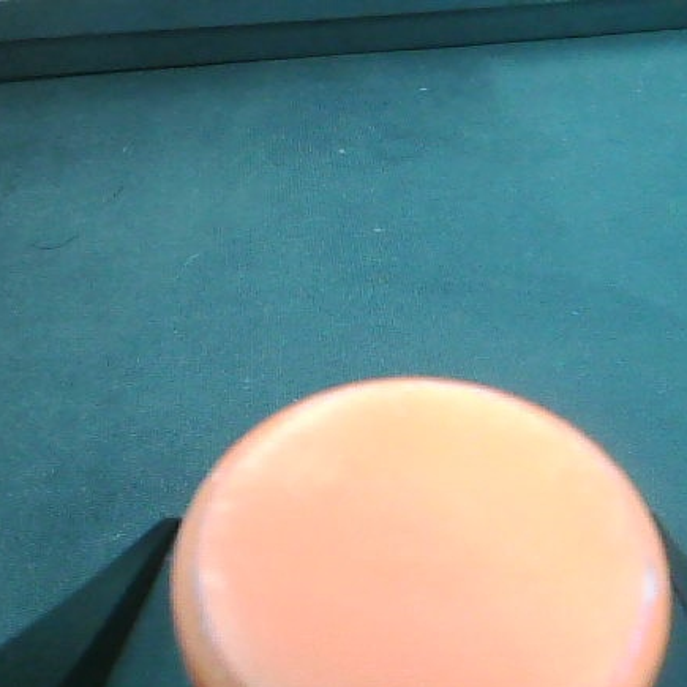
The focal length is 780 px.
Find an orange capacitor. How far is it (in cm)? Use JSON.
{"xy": [422, 570], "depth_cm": 7.8}
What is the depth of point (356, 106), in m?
0.741
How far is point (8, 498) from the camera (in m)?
0.463
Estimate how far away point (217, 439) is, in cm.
48.3
